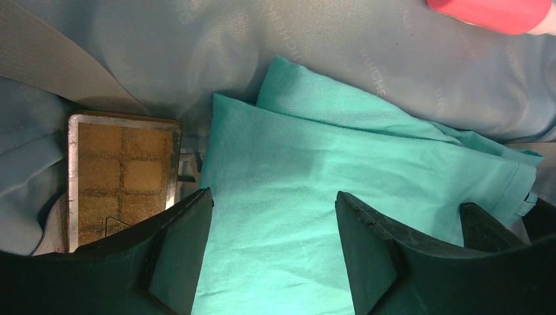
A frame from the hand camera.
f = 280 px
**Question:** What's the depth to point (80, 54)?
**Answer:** 11.3 cm

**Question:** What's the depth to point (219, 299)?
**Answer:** 18.3 cm

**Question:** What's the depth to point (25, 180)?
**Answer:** 11.4 cm

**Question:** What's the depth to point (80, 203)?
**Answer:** 14.4 cm

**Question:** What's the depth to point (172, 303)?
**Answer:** 9.1 cm

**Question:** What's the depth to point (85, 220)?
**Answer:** 14.8 cm

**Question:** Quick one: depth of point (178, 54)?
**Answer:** 13.7 cm

